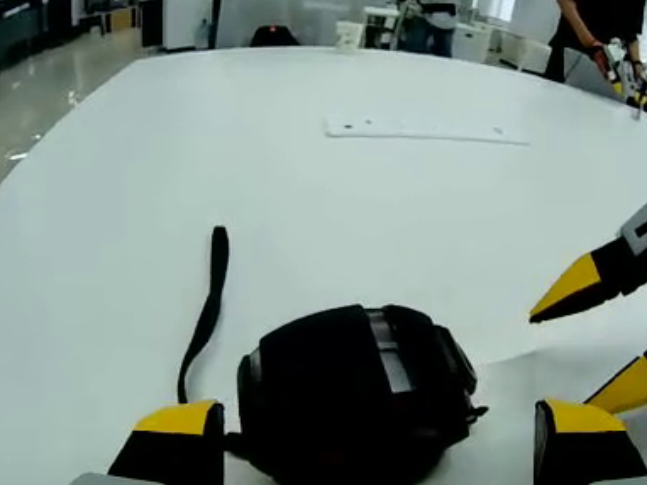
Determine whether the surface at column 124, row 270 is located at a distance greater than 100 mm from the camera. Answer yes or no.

Yes.

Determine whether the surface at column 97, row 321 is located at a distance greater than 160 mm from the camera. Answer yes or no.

Yes.

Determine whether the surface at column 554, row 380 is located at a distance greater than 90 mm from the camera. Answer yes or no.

Yes.

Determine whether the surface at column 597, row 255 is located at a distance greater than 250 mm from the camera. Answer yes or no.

No.

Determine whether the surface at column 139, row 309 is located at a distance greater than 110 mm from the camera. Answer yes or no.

Yes.

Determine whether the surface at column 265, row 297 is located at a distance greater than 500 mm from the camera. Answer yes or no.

No.

